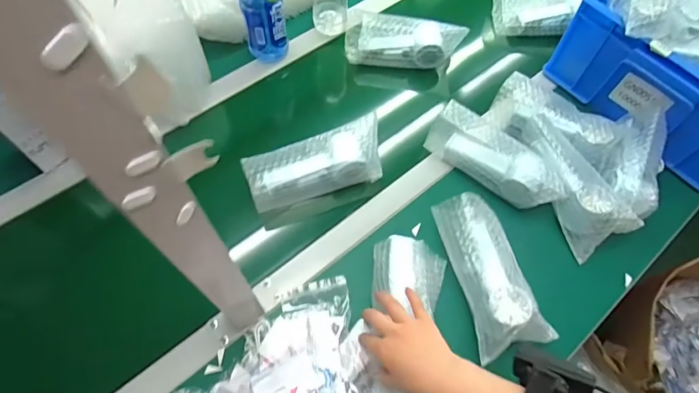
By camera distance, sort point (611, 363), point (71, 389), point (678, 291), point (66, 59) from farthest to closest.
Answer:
1. point (678, 291)
2. point (611, 363)
3. point (71, 389)
4. point (66, 59)

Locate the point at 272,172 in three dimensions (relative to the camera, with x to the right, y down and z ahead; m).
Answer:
(-0.107, -0.033, 0.596)

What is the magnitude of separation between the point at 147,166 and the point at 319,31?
2.154ft

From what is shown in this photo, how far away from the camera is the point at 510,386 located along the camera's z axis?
40.0 cm

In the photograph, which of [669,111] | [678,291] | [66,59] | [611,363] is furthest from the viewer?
[678,291]

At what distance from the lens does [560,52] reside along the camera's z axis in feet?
2.397

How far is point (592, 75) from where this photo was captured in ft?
2.291

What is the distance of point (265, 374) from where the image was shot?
50.7 cm

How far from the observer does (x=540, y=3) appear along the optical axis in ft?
2.624

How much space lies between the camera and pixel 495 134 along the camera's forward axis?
612 millimetres

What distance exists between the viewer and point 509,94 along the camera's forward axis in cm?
67.6

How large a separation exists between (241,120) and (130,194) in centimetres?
60.0

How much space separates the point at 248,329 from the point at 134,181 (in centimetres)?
36.8

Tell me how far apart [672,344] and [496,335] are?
0.849m

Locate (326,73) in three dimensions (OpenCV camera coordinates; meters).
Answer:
(-0.050, -0.268, 0.931)

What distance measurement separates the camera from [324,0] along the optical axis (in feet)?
2.449

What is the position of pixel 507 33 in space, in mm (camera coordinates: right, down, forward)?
(308, -319, 831)

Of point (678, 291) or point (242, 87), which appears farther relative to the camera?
point (678, 291)

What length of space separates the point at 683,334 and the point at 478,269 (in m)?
0.881

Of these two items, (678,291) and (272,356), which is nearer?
(272,356)

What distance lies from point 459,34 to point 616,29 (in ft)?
0.768

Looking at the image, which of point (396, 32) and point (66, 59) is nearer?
point (66, 59)

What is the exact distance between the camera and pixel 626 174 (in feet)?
2.011
